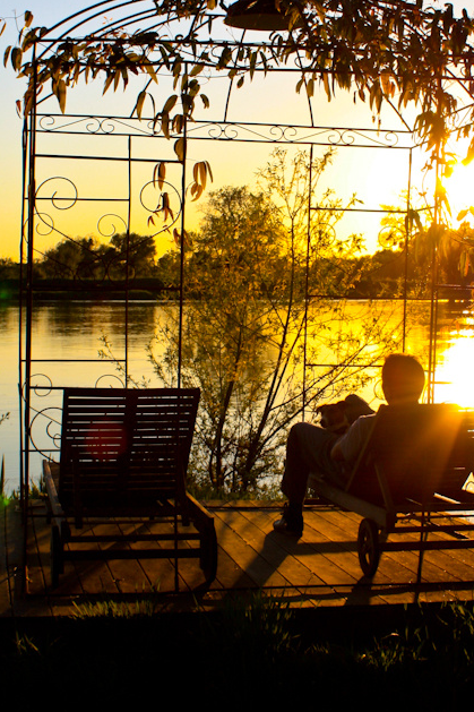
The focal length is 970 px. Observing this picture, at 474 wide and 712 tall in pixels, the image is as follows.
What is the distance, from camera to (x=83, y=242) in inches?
226

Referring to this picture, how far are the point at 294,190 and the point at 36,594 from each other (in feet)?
19.5

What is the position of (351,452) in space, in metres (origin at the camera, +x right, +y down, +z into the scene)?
(0.53, 0.45, 4.51)

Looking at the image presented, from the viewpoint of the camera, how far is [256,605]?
11.7 ft

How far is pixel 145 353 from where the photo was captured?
21.1 metres

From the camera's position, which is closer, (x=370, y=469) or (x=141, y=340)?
(x=370, y=469)

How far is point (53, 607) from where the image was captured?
12.4ft

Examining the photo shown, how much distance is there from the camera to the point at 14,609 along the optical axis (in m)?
3.75

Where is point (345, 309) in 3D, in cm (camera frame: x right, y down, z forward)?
(107, -46, 953)

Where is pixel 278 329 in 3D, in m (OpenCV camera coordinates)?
(0.41, -0.26, 9.51)

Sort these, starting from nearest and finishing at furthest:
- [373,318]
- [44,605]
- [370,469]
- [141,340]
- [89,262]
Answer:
[44,605]
[370,469]
[89,262]
[373,318]
[141,340]

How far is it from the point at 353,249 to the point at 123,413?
5.20 m

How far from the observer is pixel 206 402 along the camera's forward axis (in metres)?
9.85

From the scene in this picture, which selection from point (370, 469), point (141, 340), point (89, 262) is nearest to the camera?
point (370, 469)

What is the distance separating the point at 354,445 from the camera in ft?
14.7

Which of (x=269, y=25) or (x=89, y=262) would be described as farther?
(x=89, y=262)

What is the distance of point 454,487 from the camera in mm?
4474

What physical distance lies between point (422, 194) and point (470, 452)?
4.13 feet

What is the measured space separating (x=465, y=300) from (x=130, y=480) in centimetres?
181

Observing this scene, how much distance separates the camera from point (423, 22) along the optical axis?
384 centimetres

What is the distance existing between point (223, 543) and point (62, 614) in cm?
144

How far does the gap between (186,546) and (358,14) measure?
8.32ft

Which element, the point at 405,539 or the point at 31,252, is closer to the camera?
the point at 31,252
